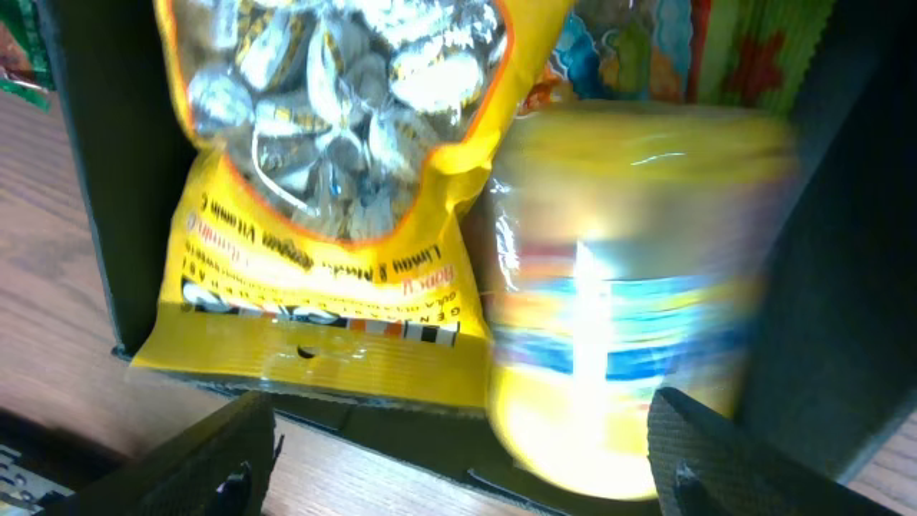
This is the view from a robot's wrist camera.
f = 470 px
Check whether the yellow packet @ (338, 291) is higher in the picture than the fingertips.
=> Yes.
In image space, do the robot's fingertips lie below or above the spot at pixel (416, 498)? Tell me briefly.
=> In the image, the robot's fingertips are above the spot at pixel (416, 498).
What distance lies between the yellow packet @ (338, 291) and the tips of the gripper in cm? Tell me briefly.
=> Around 5.4 cm to the yellow packet @ (338, 291).
